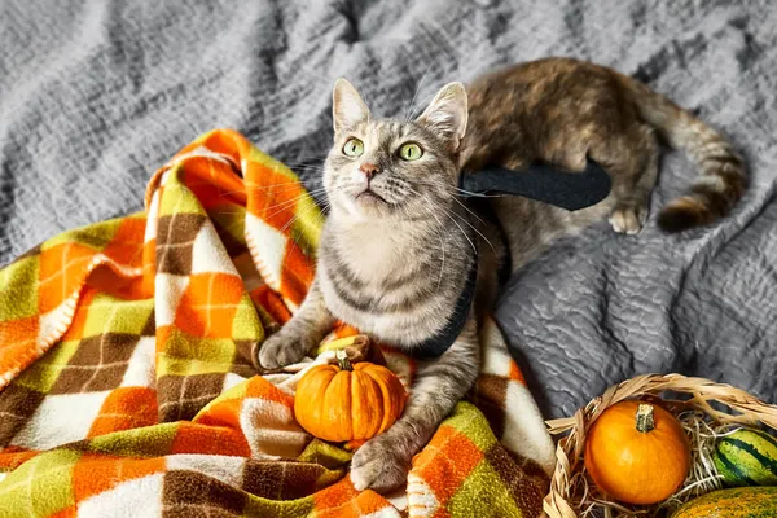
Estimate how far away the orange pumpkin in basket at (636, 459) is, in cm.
61.4
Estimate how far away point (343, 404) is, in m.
0.657
